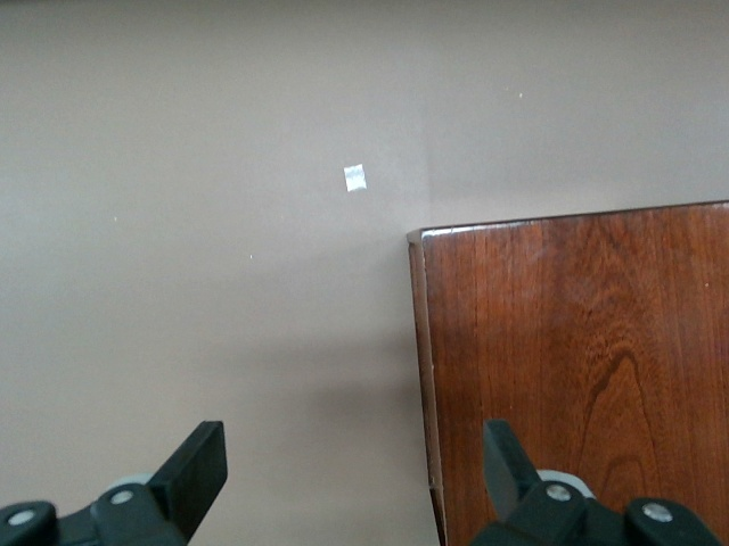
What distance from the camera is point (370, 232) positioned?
56.4 centimetres

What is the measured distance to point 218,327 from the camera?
0.578m

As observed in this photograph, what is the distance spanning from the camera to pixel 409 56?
54.6 centimetres

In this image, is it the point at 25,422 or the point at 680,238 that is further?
the point at 25,422

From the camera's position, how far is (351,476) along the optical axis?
588 millimetres

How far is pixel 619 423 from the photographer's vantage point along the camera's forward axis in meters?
0.360

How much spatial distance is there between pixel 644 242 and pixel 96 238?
61.9 centimetres

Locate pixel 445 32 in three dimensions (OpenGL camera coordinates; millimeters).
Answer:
(96, 305, -543)

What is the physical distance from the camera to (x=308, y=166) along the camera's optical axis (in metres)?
0.560

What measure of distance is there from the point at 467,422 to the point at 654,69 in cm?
49.7

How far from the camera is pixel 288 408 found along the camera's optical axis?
0.584m

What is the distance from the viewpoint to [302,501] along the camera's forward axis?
1.945 ft

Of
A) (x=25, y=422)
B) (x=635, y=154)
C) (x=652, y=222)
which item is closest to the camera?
(x=652, y=222)

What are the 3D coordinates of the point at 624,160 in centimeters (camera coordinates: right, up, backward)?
(32.2, 14.7, -54.9)

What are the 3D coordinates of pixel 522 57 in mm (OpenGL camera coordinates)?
(191, 274, -543)

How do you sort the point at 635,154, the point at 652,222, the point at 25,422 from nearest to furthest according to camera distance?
the point at 652,222 < the point at 635,154 < the point at 25,422

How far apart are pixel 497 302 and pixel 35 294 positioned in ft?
1.936

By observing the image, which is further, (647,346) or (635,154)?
(635,154)

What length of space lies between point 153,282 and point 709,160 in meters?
0.725

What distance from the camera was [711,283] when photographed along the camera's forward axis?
1.150 feet

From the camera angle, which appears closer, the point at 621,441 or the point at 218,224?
the point at 621,441

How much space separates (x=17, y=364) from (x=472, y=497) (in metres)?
0.605

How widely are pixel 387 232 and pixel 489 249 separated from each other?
0.226 metres
